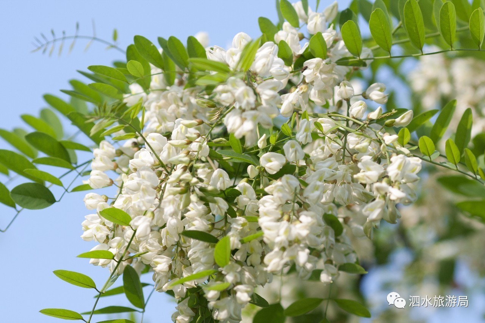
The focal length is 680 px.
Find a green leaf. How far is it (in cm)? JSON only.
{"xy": [112, 310], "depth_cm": 46.9}
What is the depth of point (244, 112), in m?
0.367
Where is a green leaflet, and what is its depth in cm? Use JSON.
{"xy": [464, 131], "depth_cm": 48.3}
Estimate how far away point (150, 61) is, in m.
0.491
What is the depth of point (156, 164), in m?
0.411
